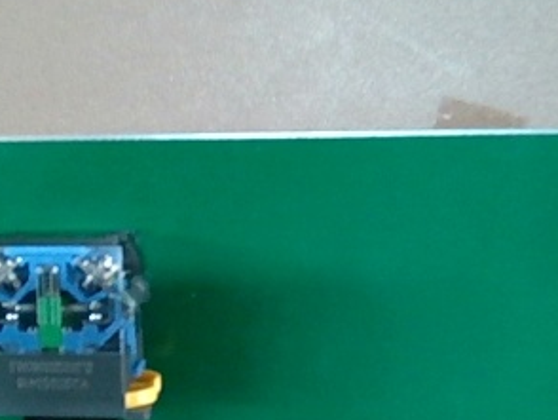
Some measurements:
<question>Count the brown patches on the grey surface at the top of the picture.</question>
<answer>There is one brown patch.</answer>
<question>depth of the surface at (164, 244)</question>
<answer>Somewhere near 17.7 cm.</answer>
<question>Can you tell how far the surface at (154, 270) is from the camera?</question>
<answer>About 17.7 cm from the camera.</answer>
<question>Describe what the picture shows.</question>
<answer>A blue and black device with metal screws and a yellow-orange part sits at the lower left on a plain green surface, with a pale edge and a grey surface beyond it.</answer>
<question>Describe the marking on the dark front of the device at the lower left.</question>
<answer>It has two lines of faint, raised-looking lettering that is too blurry to read.</answer>
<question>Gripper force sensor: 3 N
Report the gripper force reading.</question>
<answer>3 N</answer>
<question>Give the 3D distance separating the spot located at (55, 373) and the surface at (122, 289).</question>
<answer>I get 2.3 cm.</answer>
